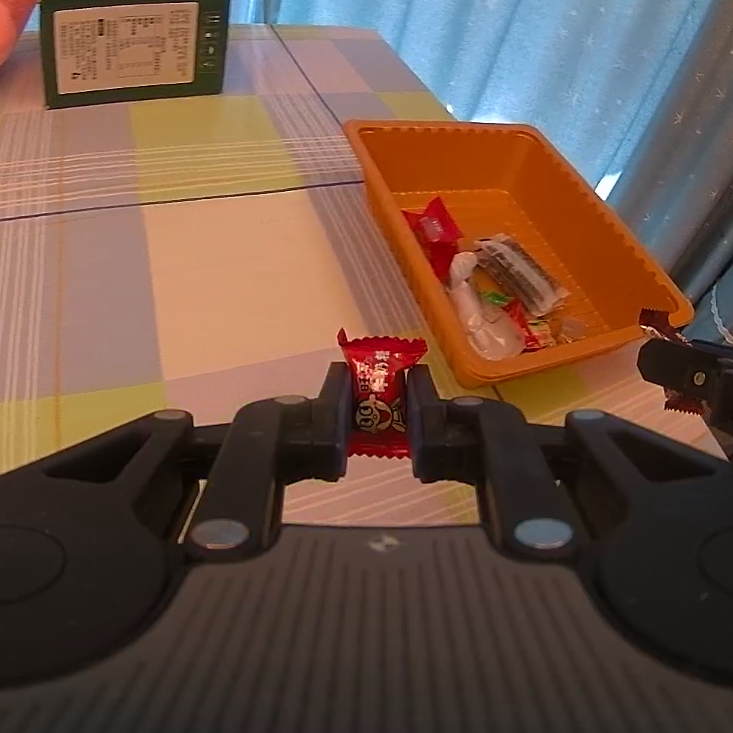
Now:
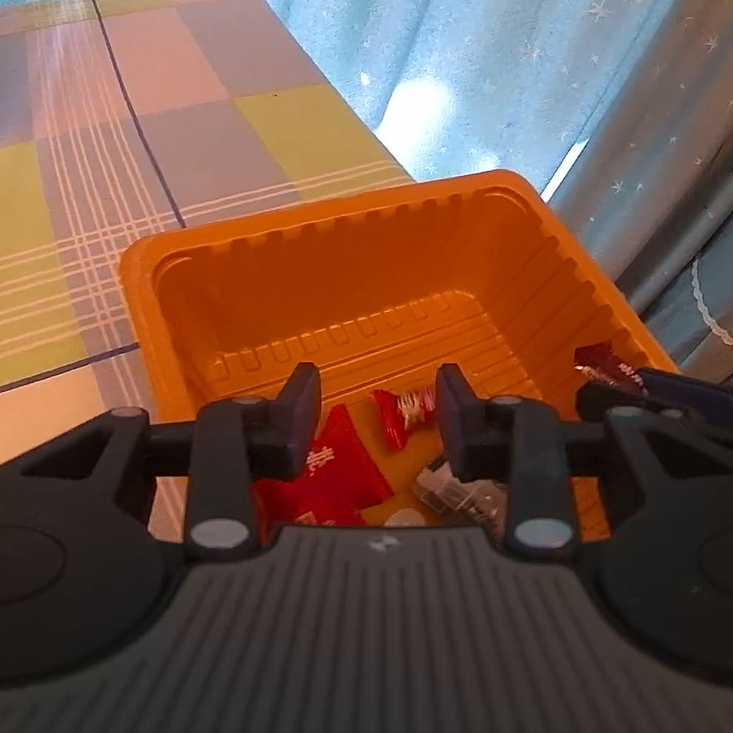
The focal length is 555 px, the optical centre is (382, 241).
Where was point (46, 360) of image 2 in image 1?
[281, 183]
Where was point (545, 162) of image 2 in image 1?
hidden
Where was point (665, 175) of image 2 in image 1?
[688, 205]
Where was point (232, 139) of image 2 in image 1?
[376, 110]
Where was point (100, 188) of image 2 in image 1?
[304, 121]
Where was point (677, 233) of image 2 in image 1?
[701, 260]
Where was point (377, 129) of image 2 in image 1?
hidden
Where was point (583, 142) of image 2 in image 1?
[617, 174]
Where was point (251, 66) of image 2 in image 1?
[383, 77]
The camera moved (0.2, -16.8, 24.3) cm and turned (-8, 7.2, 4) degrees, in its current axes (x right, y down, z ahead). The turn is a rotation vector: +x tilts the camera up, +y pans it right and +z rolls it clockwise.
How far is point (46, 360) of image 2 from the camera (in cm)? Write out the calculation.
In image 1: (281, 183)
Lens distortion: too large to triangulate
Estimated depth ≈ 22.5 cm
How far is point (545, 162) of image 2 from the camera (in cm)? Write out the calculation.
In image 1: hidden, so can't triangulate
Estimated depth ≈ 88.0 cm
